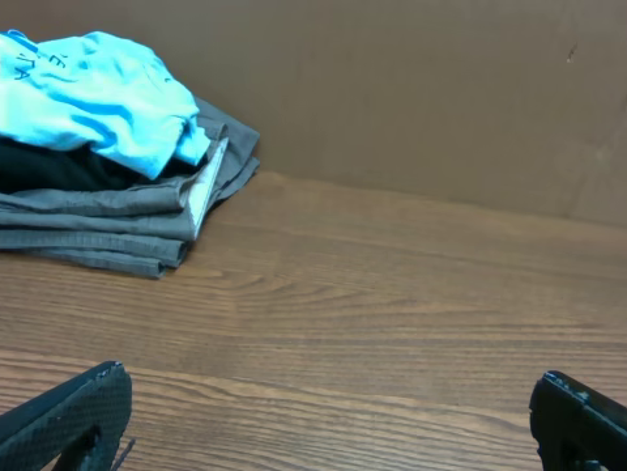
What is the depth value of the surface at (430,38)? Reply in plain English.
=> Somewhere near 50.6 centimetres.
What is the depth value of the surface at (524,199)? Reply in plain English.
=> Somewhere near 61.0 centimetres.
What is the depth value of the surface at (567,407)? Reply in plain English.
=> Somewhere near 8.0 centimetres.
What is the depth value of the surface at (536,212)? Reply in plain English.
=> Somewhere near 61.9 centimetres.
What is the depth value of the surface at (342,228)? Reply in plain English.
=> Somewhere near 50.1 centimetres.
